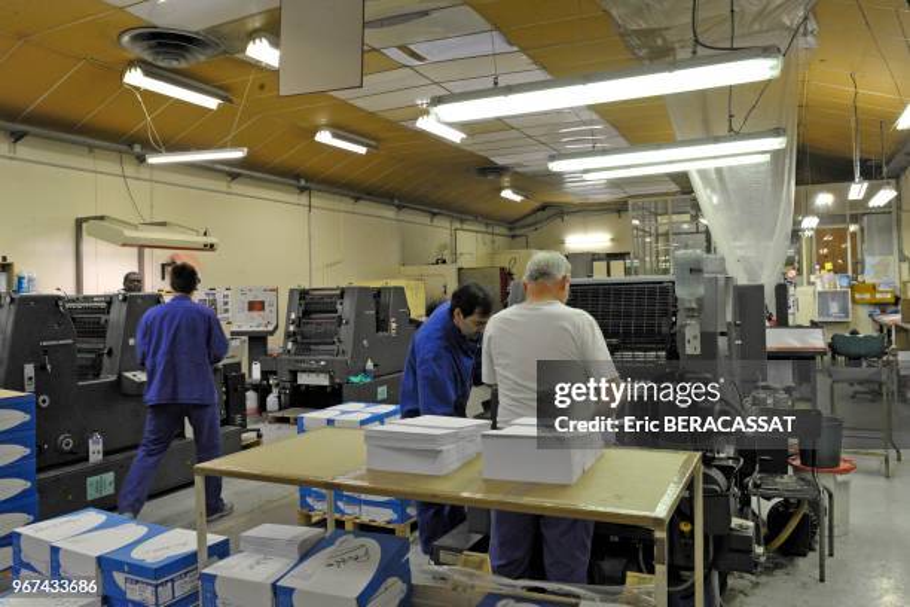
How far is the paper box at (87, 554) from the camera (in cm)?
246.7
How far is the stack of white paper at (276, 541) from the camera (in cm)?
227.3
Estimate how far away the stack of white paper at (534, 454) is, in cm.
176.8
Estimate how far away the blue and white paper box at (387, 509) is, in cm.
360.5
